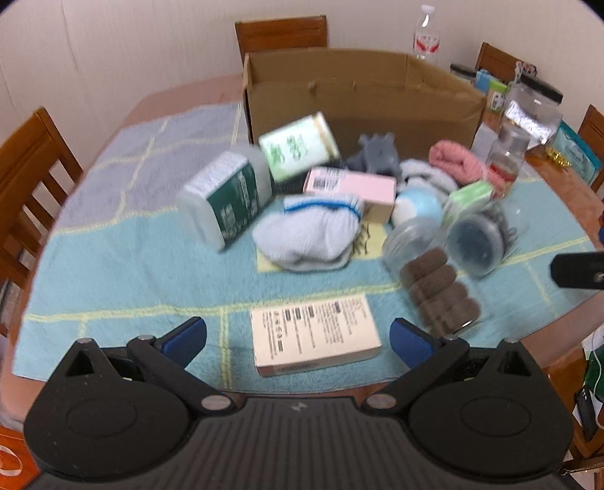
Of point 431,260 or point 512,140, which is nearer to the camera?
point 431,260

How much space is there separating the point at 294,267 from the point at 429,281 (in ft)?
0.340

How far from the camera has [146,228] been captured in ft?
0.892

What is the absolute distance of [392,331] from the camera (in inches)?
5.28

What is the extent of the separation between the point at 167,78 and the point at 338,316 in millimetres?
1335

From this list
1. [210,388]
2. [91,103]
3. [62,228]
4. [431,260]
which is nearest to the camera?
[210,388]

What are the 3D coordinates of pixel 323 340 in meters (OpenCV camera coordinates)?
(0.015, 0.054, 0.168)

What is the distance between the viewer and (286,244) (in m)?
0.206

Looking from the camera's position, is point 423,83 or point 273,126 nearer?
point 273,126

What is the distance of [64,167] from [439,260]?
33.15 inches

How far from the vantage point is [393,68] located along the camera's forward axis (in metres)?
0.410

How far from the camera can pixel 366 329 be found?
0.172 m

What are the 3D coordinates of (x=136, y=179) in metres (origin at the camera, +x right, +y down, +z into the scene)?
(-0.226, -0.103, 0.336)

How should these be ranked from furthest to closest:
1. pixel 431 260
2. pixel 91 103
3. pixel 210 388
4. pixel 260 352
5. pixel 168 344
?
1. pixel 91 103
2. pixel 431 260
3. pixel 260 352
4. pixel 168 344
5. pixel 210 388

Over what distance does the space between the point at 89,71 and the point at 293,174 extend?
1.389 meters

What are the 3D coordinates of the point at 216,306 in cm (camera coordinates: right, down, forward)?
(-6.5, 4.2, 21.4)

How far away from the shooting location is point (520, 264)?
224mm

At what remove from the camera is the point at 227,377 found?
0.582ft

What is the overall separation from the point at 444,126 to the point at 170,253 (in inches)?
13.39

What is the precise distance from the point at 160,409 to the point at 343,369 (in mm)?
148

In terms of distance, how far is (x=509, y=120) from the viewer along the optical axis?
1.270ft

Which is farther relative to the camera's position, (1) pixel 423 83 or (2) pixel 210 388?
(1) pixel 423 83

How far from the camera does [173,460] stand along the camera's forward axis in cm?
3.8
